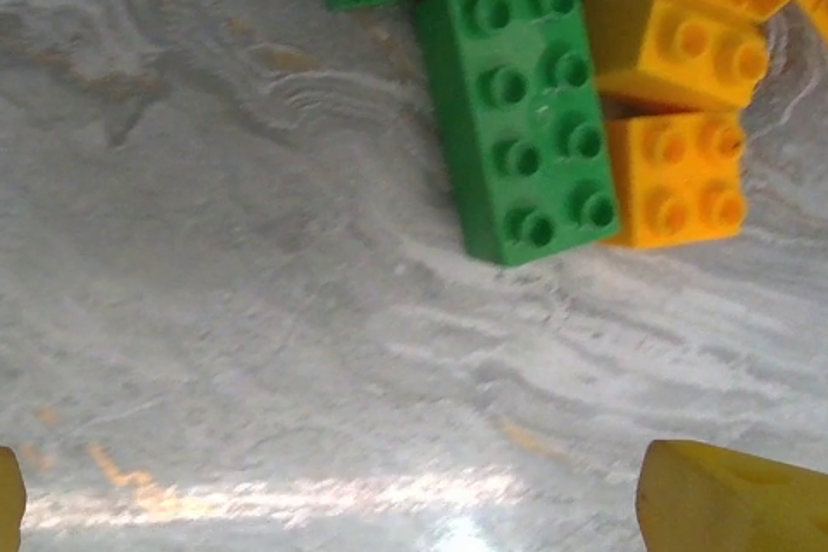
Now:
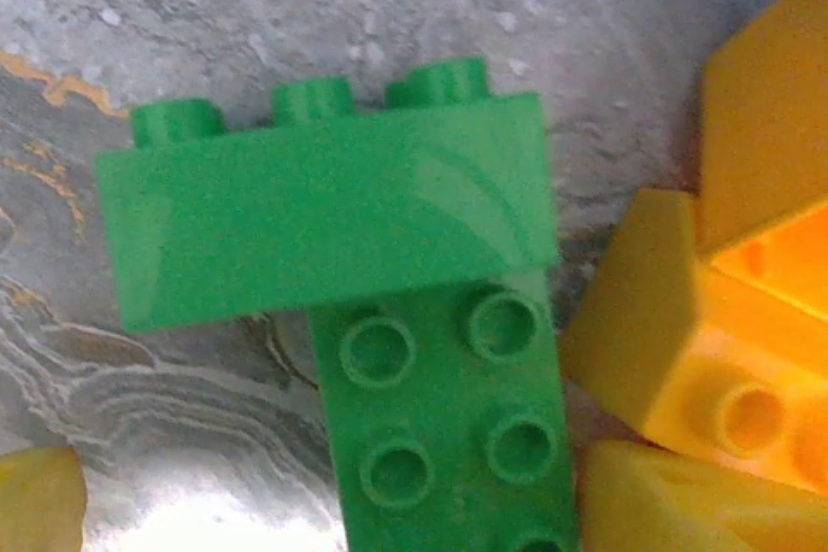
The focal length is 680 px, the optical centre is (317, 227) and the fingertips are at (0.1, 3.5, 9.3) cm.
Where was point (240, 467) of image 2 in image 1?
[378, 142]
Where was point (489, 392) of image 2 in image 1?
[554, 37]
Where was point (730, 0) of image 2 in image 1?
out of view
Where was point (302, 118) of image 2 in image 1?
out of view
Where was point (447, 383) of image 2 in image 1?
[532, 32]
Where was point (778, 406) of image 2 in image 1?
[704, 32]
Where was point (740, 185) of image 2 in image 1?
out of view
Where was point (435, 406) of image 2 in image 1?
[526, 47]
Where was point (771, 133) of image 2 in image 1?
out of view
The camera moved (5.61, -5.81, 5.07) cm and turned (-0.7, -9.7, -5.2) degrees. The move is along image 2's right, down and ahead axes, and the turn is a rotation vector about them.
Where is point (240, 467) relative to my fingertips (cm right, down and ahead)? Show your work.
In image 1: (378, 142)
Lens distortion: small
Without the rotation = (378, 142) rotated by (0.7, 9.7, 5.2) degrees = (505, 142)
Disparity in y = 142 - 467 = -325 px
Pixels from centre = 142 - 227 = -85 px
Depth = (focal length × move down - pixels from centre × move ahead) / disparity = (680 × (-5.81) - (-85) × 5.07) / (-325) = (-3950.8 - (-430.95)) / (-325) = -3519.85 / (-325) = 10.8 cm
Right of the camera = (x - centre x) × depth / focal length = (240 - 317) × 10.8 / 680 = -1.2 cm
Down from the camera = (y - centre y) × depth / focal length = (467 - 227) × 10.8 / 680 = 3.8 cm
From the fingertips = (right, down, depth) - fingertips = (-1.2, 3.8, 10.8) - (0.1, 3.5, 9.3) = (-1.3, 0.3, 1.5) cm
Would the fingertips close on that exact spot? maybe
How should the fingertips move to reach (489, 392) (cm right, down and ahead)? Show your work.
In image 1: (554, 37)
Lens distortion: small
Without the rotation = (554, 37) rotated by (0.7, 9.7, 5.2) degrees = (712, 42)
Disparity in y = 42 - 392 = -350 px
Pixels from centre = 42 - 227 = -185 px
Depth = (focal length × move down - pixels from centre × move ahead) / disparity = (680 × (-5.81) - (-185) × 5.07) / (-350) = (-3950.8 - (-937.95)) / (-350) = -3012.85 / (-350) = 8.6 cm
Right of the camera = (x - centre x) × depth / focal length = (489 - 317) × 8.6 / 680 = 2.2 cm
Down from the camera = (y - centre y) × depth / focal length = (392 - 227) × 8.6 / 680 = 2.1 cm
From the fingertips = (right, down, depth) - fingertips = (2.2, 2.1, 8.6) - (0.1, 3.5, 9.3) = (2.1, -1.4, -0.7) cm
Would the fingertips close on that exact spot? maybe
